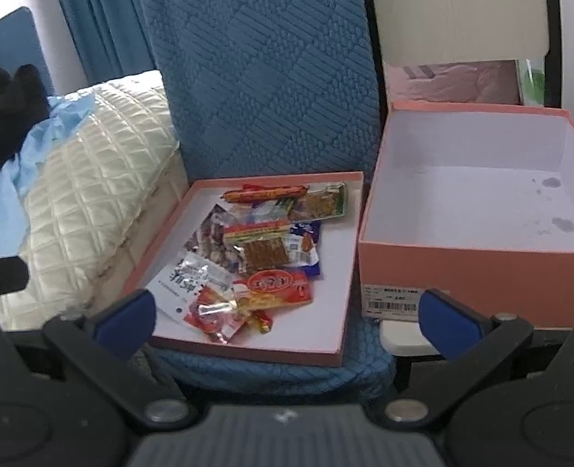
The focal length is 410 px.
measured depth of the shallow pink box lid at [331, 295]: 51.5 centimeters
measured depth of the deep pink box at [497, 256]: 34.5 centimeters
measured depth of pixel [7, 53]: 172.5 centimeters
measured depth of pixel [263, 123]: 63.9 centimeters
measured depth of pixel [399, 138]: 63.0 centimeters
